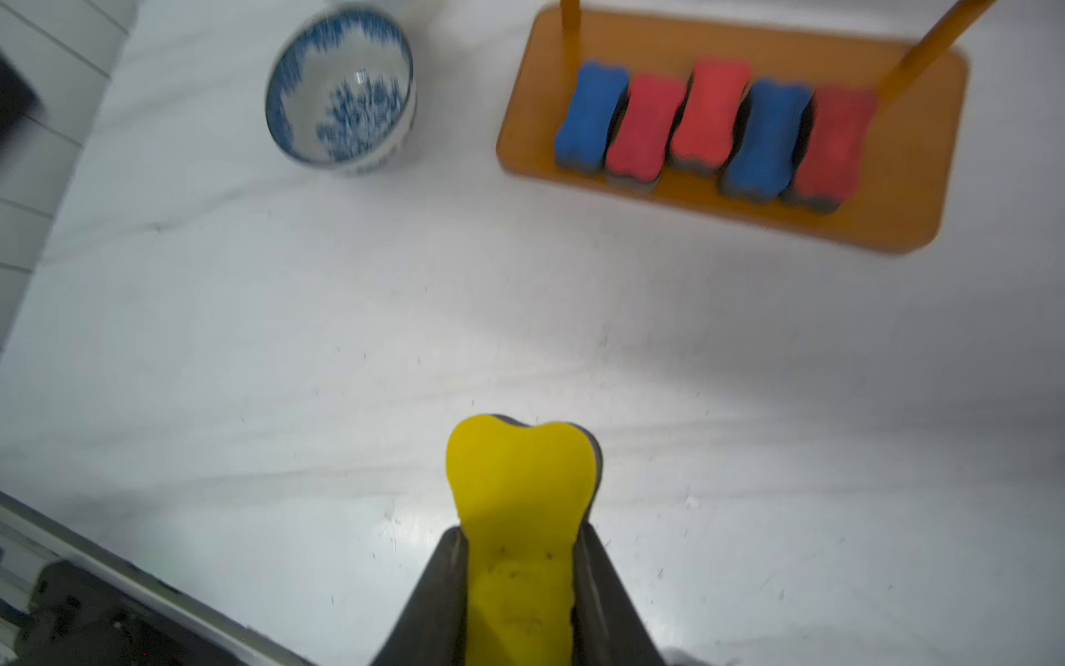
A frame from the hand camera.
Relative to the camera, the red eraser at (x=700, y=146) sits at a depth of twenty-six centimetres.
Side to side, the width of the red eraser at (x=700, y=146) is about three centimetres.
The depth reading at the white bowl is thirty-two centimetres.
